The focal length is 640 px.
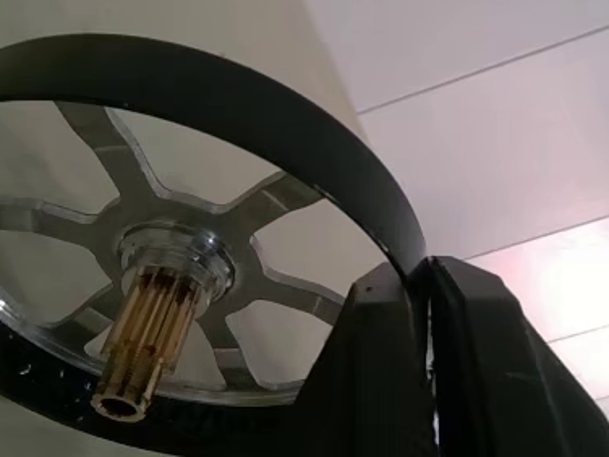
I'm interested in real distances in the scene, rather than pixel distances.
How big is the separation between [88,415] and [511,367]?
0.10 metres

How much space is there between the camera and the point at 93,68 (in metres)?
0.08

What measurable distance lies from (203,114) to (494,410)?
0.161 ft

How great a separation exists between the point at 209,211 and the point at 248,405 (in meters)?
0.05

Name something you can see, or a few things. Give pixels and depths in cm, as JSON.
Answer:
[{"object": "spoked rotor", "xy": [130, 242], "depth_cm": 11.3}]

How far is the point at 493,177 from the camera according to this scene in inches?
33.36

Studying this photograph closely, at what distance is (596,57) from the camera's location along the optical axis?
28.43 inches

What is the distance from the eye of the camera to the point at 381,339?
0.238ft

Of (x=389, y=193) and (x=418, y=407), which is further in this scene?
(x=389, y=193)

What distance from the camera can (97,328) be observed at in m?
0.13

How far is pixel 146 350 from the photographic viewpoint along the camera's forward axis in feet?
0.34

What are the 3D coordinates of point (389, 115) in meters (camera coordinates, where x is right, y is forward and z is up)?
(0.100, 0.758, 0.133)

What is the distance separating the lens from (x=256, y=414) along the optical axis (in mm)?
142

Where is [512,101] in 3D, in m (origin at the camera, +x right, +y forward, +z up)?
(0.249, 0.759, 0.153)

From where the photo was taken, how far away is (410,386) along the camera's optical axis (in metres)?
0.07

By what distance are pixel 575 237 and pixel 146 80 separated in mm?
908

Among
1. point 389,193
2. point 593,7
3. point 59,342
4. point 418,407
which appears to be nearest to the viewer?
point 418,407

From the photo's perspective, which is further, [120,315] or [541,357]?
[120,315]
